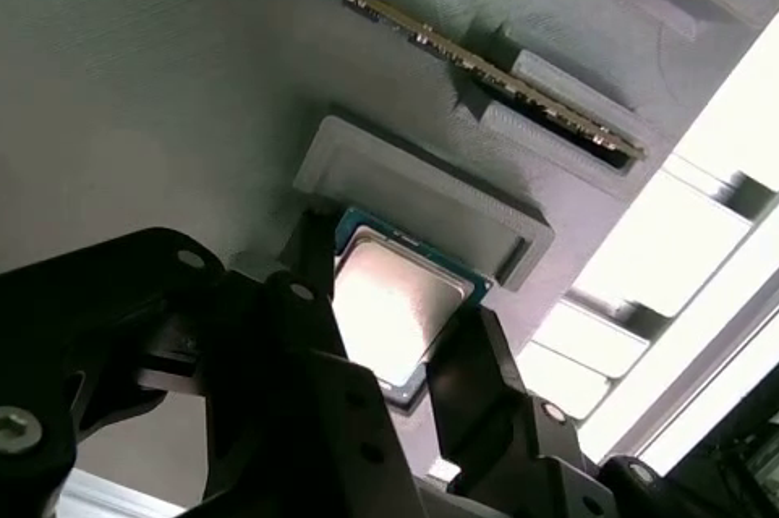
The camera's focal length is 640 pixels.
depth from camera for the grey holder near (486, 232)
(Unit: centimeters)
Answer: Close to 14.8 cm.
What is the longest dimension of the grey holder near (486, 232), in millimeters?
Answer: My estimate is 59 mm.
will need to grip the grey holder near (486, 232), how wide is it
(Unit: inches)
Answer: That'd be about 0.7 in.
